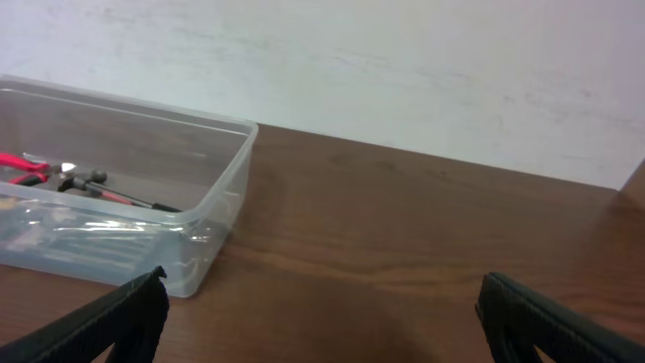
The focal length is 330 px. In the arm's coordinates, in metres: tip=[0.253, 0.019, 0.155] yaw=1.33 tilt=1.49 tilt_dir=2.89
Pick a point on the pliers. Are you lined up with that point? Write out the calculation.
Pliers: pixel (41, 170)
Going straight down, the gripper lands: below the picture
Offset right in the picture ≈ -0.291 m
Offset up in the picture ≈ 0.246 m
Picture right, in the arm's axes = (cos(yaw), sin(yaw)) = (cos(1.33), sin(1.33)) = (0.238, 0.971)
Picture up, in the arm's axes = (-sin(yaw), cos(yaw)) = (-0.971, 0.238)
Move = offset right × picture right + offset up × picture up = -0.291 × (0.238, 0.971) + 0.246 × (-0.971, 0.238) = (-0.308, -0.224) m
Target = tip + move = (0.253, 0.019) + (-0.308, -0.224) = (-0.055, -0.205) m
Distance to move = √((-0.308)² + (-0.224)²) = 0.381 m
Lined up (within 0.02 m)? 0.381 ≥ 0.02, so no
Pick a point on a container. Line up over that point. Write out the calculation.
Container: pixel (171, 152)
Going straight down, the gripper lands: below the picture
Offset right in the picture ≈ -0.171 m
Offset up in the picture ≈ 0.303 m
Picture right, in the arm's axes = (cos(yaw), sin(yaw)) = (cos(1.33), sin(1.33)) = (0.238, 0.971)
Picture up, in the arm's axes = (-sin(yaw), cos(yaw)) = (-0.971, 0.238)
Move = offset right × picture right + offset up × picture up = -0.171 × (0.238, 0.971) + 0.303 × (-0.971, 0.238) = (-0.335, -0.094) m
Target = tip + move = (0.253, 0.019) + (-0.335, -0.094) = (-0.082, -0.075) m
Distance to move = √((-0.335)² + (-0.094)²) = 0.348 m
Lined up before the move (within 0.02 m)? 0.348 ≥ 0.02, so no
